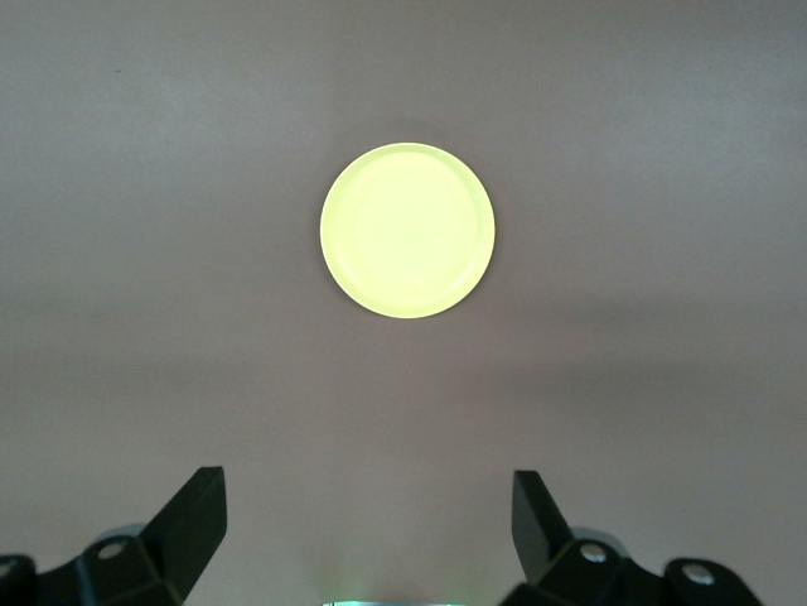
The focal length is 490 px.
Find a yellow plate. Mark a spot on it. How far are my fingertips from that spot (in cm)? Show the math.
Where the fingertips would meet: pixel (374, 482), depth ≈ 16.4 cm
Yellow plate: pixel (407, 227), depth ≈ 53.0 cm
Forward = object depth - fingertip depth = 53.0 - 16.4 = 36.6 cm
Right of the fingertips ≈ 1.2 cm
Down from the fingertips ≈ -14.3 cm
Total distance = sqrt(forward^2 + right^2 + down^2) = sqrt(36.6^2 + 1.2^2 + (-14.3)^2) = 39.3 cm
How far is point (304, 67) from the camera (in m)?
0.502
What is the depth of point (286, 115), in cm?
51.2
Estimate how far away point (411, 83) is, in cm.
50.4
